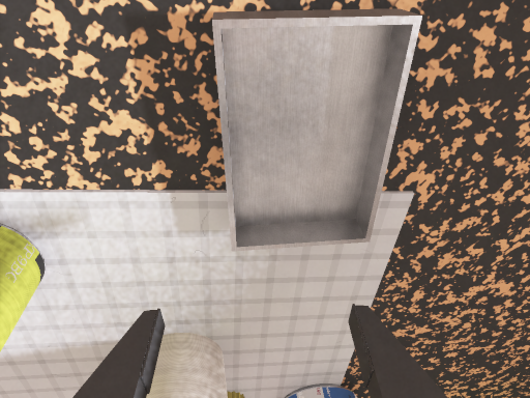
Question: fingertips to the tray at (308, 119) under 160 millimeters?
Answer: Yes.

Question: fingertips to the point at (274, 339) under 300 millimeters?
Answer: Yes.

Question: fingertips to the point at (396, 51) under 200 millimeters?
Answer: Yes.

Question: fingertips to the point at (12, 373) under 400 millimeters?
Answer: Yes.

